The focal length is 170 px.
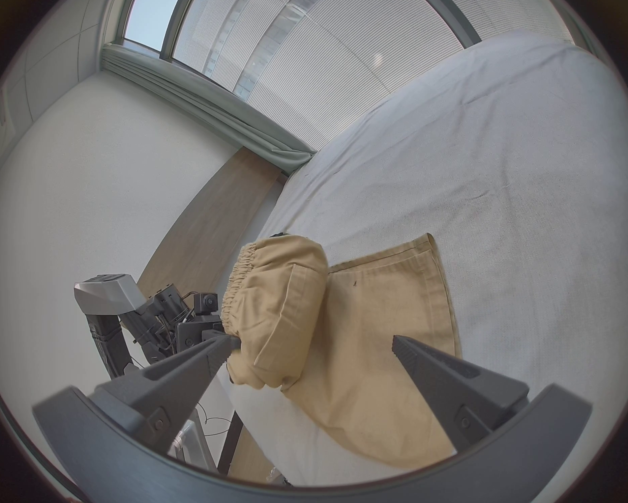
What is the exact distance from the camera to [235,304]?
183 mm

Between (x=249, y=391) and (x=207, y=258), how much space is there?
30.90 inches

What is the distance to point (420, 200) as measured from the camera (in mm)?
262

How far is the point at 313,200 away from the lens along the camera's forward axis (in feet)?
2.13

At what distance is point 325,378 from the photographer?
231 millimetres

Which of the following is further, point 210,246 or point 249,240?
point 249,240

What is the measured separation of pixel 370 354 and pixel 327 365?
77mm

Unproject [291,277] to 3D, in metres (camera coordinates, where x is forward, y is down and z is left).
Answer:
(0.192, 0.029, 0.025)

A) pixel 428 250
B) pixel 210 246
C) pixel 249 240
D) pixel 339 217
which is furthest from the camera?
pixel 249 240

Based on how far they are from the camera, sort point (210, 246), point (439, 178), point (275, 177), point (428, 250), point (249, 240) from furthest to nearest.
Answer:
point (275, 177) > point (249, 240) > point (210, 246) > point (439, 178) > point (428, 250)

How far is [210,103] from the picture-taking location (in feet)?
2.96

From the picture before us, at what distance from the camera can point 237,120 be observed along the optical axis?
39.52 inches

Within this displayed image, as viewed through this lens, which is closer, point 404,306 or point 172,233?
point 404,306

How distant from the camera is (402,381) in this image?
0.506 feet

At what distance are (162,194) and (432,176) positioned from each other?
131.8cm

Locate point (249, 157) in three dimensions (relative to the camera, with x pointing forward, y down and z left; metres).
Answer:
(1.236, -0.750, 0.513)

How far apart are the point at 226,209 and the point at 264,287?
1047mm

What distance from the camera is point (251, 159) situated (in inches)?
49.07

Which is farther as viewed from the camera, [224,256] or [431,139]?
[224,256]

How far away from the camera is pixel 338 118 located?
3.502 ft

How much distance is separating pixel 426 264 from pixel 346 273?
14.7 centimetres

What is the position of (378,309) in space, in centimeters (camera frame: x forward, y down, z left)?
(23.2, 8.1, -9.1)

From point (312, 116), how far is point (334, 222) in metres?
1.13
